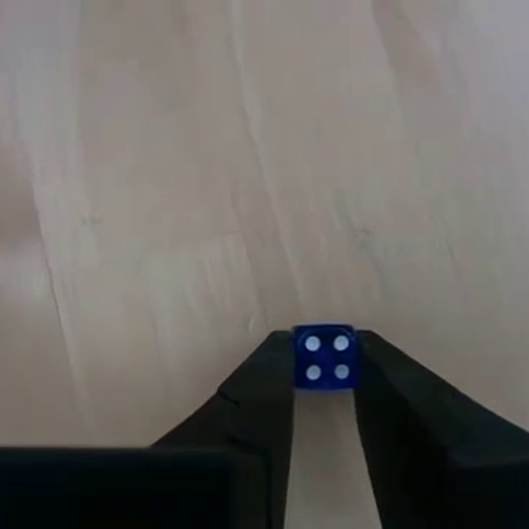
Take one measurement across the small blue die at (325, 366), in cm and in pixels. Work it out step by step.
Actual size ~ 1.4 cm
Edge pixels: (325, 325), (325, 390)
Size in the image = 390 - 325 = 65 px
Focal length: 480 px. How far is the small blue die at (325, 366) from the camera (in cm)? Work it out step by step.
Distance = focal length * actual size / size in the image = 480 * 1.4 / 65 = 10.3 cm
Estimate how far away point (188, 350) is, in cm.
12.3
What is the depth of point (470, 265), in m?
0.132
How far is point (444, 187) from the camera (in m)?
0.133
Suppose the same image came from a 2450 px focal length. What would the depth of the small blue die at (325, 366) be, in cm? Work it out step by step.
Distance = focal length * actual size / size in the image = 2450 * 1.4 / 65 = 52.8 cm
